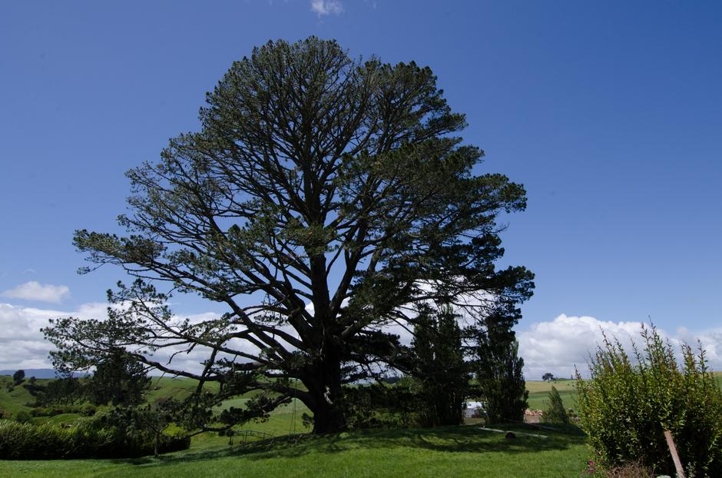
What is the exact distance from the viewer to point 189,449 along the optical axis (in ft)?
69.5

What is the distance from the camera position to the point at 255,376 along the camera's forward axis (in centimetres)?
1653

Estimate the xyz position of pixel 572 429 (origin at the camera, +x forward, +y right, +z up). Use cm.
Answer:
(1788, 873, -787)

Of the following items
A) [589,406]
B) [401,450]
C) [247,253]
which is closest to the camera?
[589,406]

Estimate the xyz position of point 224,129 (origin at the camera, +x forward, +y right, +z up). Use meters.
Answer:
(18.81, -5.92, 4.75)

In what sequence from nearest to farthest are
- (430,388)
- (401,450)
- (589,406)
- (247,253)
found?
(589,406) → (401,450) → (247,253) → (430,388)

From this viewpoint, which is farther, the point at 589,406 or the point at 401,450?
the point at 401,450

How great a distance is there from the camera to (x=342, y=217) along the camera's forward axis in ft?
53.4

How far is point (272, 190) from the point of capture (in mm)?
20156

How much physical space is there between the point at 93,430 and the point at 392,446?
44.6 ft

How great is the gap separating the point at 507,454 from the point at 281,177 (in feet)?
46.3

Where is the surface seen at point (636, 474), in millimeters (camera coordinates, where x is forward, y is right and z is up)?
(7551, 4798, -4102)

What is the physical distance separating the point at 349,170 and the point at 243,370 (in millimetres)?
8863

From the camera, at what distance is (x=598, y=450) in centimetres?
867

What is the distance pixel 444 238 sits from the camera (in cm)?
1574

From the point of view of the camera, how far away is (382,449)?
1330cm

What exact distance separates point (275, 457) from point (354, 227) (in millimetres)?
9038

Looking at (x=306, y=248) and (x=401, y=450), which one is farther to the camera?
(x=306, y=248)

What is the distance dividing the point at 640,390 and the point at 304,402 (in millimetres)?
13512

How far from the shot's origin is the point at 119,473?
12953 millimetres

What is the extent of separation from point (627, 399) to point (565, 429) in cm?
1159

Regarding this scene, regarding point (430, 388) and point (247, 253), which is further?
point (430, 388)

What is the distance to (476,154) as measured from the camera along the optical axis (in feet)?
59.9
